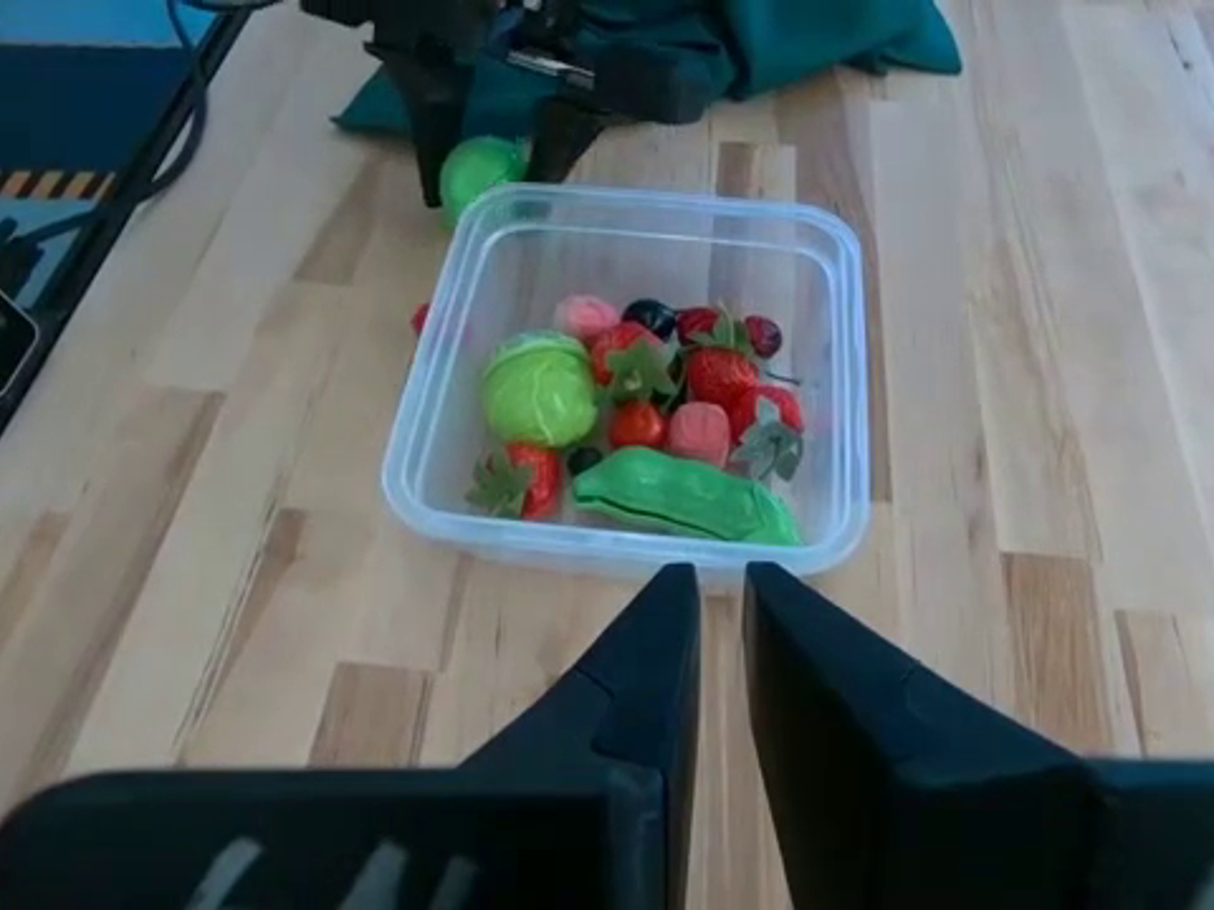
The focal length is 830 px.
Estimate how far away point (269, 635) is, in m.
0.32
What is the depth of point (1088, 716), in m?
0.31
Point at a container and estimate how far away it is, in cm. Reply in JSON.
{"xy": [623, 243], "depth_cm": 39.8}
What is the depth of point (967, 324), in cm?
40.5
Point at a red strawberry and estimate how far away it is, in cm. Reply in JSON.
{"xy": [641, 420], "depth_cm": 34.2}
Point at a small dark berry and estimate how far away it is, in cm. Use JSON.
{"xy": [651, 314], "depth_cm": 37.1}
